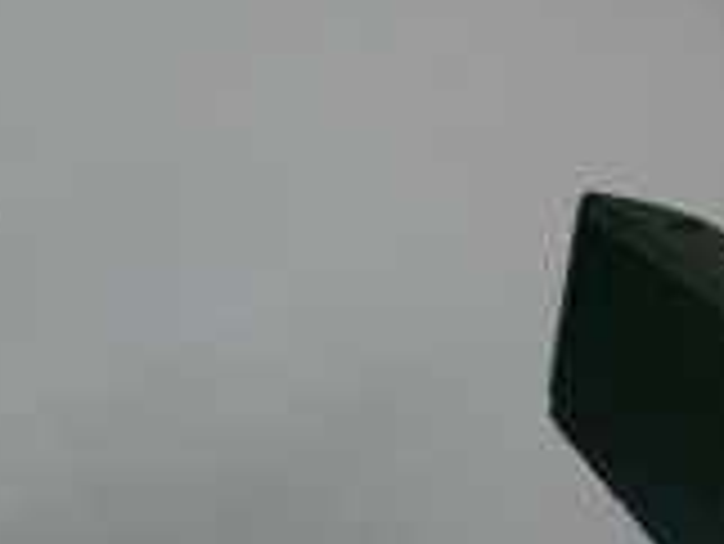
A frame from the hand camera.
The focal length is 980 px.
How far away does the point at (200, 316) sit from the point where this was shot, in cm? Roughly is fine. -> Roughly 22 centimetres
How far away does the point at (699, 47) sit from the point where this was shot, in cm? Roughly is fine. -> Roughly 32 centimetres
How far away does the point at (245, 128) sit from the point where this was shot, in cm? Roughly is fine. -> Roughly 27 centimetres
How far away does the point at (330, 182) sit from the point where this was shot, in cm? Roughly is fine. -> Roughly 26 centimetres
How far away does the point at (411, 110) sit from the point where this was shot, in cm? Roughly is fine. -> Roughly 28 centimetres
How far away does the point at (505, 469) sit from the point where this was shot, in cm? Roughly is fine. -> Roughly 21 centimetres
